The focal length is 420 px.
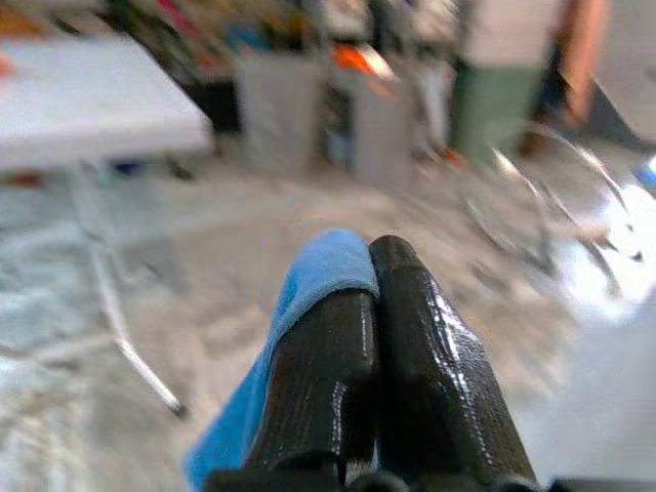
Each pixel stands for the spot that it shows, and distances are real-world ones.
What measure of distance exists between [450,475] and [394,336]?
20 mm

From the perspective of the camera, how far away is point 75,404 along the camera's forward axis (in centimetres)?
96.9

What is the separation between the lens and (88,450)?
0.884m

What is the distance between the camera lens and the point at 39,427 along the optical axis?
925 millimetres

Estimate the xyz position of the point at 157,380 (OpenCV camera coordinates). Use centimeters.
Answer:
(-39.1, 32.5, 96.0)

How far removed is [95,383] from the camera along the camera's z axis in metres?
1.013

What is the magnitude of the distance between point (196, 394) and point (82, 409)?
0.254m

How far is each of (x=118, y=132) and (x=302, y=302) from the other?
1.766 feet

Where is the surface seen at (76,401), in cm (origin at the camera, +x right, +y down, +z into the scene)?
(-58.7, 37.8, 97.7)

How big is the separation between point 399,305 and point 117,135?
54.6cm

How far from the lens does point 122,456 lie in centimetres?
87.2

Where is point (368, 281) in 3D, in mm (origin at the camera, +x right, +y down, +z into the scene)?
(7, 7, 71)

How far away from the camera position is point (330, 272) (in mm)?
73

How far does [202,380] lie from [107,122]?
0.708 metres

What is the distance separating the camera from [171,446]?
2.920 feet

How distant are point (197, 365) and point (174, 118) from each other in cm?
71.7

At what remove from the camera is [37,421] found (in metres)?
0.938

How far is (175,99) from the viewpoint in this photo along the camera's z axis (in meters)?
0.613
